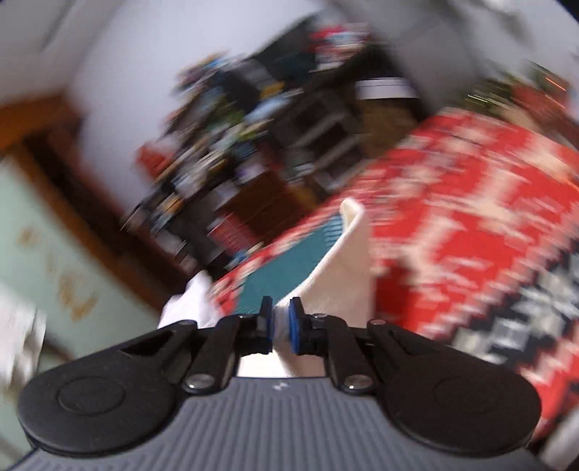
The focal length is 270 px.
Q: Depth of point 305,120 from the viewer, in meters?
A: Around 1.781 m.
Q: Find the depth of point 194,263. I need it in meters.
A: Around 2.257 m.
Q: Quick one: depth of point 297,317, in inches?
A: Around 4.0 in.
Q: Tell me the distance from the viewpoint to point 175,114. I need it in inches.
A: Around 75.0 in.
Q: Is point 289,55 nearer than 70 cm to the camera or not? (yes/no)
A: No.
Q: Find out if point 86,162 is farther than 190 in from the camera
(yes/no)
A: No.
